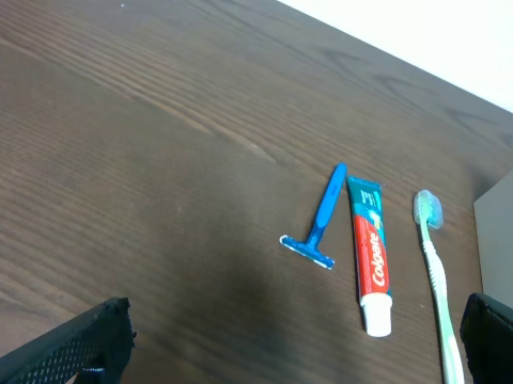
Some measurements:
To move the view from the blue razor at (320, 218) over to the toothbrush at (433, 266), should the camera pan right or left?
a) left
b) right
b)
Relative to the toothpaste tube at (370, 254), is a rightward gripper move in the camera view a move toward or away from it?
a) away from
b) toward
b)
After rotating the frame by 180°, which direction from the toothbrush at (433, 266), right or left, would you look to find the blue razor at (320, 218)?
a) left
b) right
b)
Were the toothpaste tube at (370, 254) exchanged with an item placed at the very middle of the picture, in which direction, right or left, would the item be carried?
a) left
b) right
b)
